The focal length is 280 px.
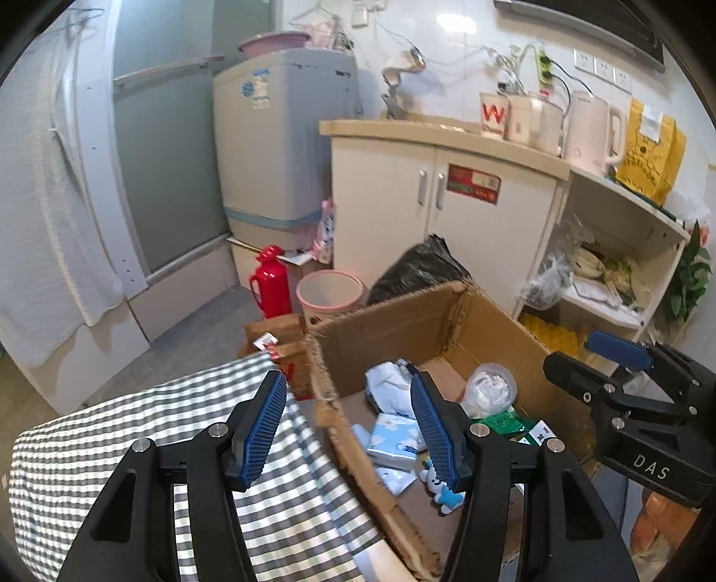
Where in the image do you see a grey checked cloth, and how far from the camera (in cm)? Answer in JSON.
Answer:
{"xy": [134, 425], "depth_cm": 25.6}

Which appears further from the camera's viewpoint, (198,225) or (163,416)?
(198,225)

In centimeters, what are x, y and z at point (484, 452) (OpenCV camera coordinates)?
(4.0, 4.2, 6.5)

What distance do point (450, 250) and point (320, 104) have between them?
670mm

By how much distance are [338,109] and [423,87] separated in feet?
1.23

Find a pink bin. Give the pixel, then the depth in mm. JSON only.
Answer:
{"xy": [329, 296], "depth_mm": 1034}

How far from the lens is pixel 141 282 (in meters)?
0.93

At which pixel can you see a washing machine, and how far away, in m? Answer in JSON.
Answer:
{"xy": [278, 148], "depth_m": 0.777}

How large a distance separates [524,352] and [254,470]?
310 millimetres

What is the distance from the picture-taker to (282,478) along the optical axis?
0.24 m

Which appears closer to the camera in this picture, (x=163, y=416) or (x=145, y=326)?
(x=163, y=416)

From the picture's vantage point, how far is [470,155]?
22.87 inches

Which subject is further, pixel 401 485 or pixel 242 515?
pixel 401 485

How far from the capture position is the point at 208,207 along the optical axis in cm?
109.7

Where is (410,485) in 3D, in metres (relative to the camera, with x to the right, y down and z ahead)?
(0.073, 0.207, 0.268)

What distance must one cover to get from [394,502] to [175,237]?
4.138ft

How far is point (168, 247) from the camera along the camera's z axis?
1.01 metres

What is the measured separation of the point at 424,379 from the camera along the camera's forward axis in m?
0.11

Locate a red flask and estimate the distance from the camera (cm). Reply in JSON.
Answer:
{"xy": [271, 282], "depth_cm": 96.6}

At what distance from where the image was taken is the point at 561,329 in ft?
2.86

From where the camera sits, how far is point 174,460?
0.06 meters
